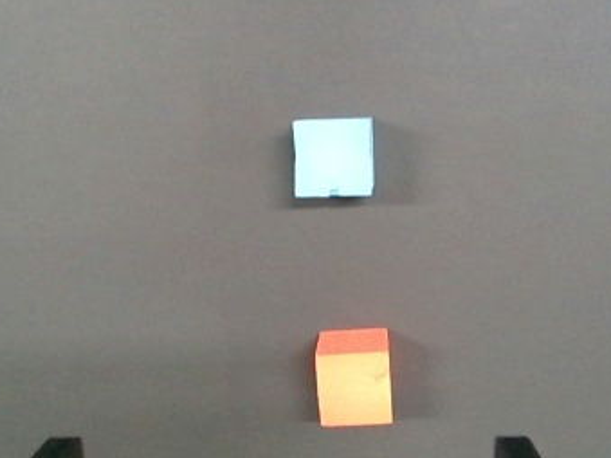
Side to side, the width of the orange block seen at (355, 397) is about 59 mm.
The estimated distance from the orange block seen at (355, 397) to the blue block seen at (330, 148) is 204 mm.
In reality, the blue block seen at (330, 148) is 59 mm wide.
